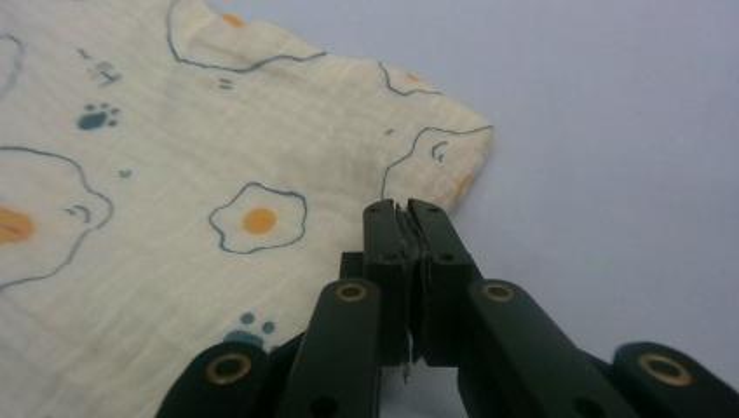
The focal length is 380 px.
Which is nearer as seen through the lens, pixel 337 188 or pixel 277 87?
pixel 337 188

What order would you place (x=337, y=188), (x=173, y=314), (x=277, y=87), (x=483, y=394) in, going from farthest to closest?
(x=277, y=87) → (x=337, y=188) → (x=173, y=314) → (x=483, y=394)

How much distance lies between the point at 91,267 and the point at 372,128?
9.1 centimetres

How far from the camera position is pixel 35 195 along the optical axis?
113mm

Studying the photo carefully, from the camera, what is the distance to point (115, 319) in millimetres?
94

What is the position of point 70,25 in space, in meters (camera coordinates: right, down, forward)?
(-0.137, -0.086, 0.174)

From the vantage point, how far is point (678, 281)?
11.6cm

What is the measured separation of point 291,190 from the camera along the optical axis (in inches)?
4.68

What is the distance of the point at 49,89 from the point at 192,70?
5.8cm

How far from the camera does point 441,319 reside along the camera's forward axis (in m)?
0.077

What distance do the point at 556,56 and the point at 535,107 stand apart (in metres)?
0.033

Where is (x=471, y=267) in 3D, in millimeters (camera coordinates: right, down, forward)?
(21, 12, 76)

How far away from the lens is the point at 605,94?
15.3 cm

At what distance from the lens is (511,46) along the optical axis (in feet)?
0.551

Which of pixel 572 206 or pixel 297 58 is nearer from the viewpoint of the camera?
pixel 572 206

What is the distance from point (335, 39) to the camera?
6.78 inches

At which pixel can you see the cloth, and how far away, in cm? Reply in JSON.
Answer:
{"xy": [173, 175], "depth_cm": 12.2}

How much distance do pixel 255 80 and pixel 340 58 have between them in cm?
3.6
